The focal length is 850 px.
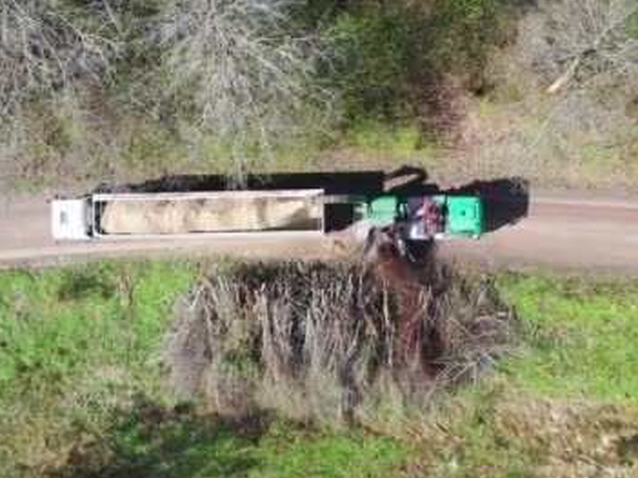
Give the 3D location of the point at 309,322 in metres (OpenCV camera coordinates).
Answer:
(-0.29, 2.60, 26.45)

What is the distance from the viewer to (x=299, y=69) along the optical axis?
84.4 feet

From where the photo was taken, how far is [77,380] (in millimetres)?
28756

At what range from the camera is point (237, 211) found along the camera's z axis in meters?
27.2

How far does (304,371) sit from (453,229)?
6592 millimetres

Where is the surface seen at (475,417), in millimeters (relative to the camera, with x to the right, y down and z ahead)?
(5260, 6012, 29013)

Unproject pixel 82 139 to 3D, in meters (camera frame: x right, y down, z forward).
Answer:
(-7.93, -3.35, 27.98)

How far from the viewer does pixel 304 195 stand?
2691cm

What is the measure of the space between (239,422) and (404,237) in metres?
8.41

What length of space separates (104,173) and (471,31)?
1322 centimetres

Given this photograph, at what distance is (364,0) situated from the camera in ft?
90.2

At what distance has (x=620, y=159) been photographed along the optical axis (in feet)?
95.1

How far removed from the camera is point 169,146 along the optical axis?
92.7 feet

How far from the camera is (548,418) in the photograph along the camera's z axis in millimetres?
29155

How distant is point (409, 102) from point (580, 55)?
5.57 metres

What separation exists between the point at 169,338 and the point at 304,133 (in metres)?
8.02

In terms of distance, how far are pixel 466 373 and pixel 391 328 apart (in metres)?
3.17

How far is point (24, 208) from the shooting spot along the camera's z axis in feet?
93.4
